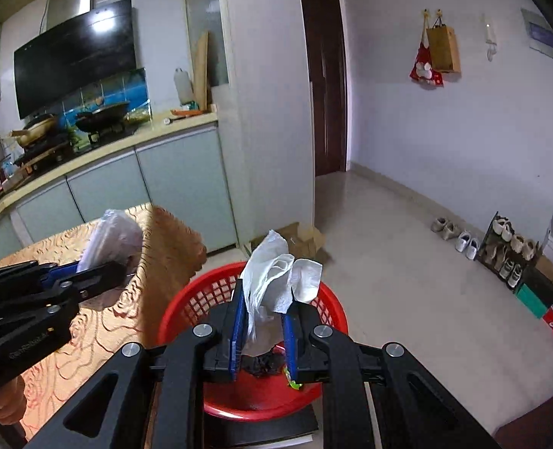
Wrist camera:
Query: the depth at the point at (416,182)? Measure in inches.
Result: Around 65.3 inches.
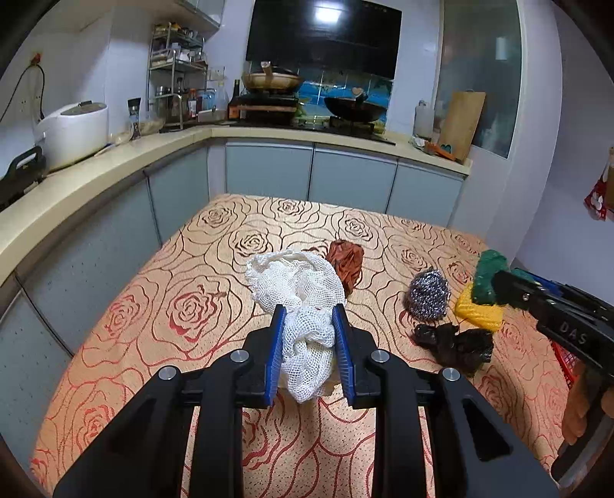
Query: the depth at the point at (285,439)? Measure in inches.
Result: Around 5.6 inches.
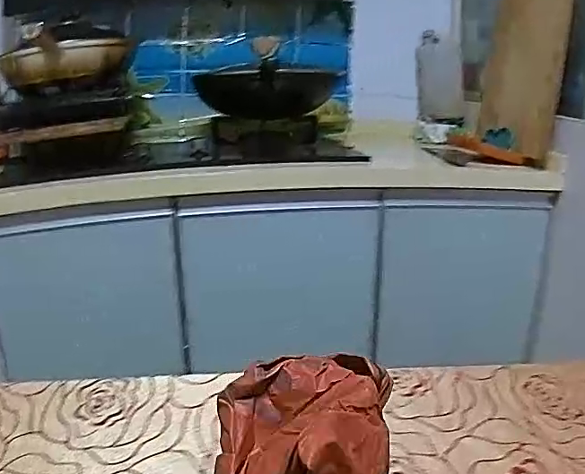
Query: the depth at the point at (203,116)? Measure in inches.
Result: Around 56.7 inches.
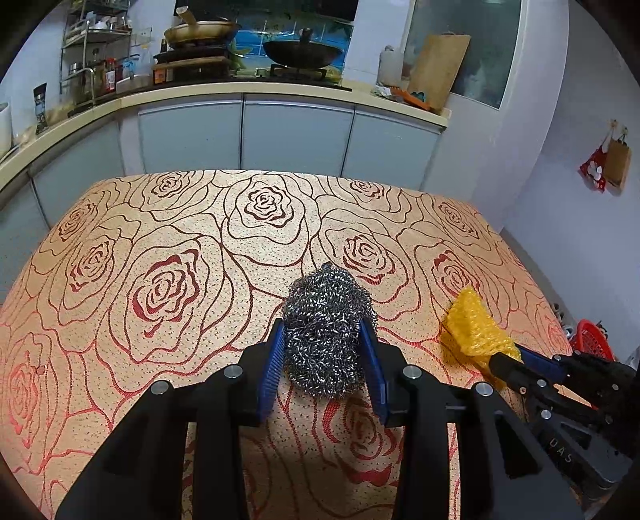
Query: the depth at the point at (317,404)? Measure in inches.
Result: Around 4.8 inches.
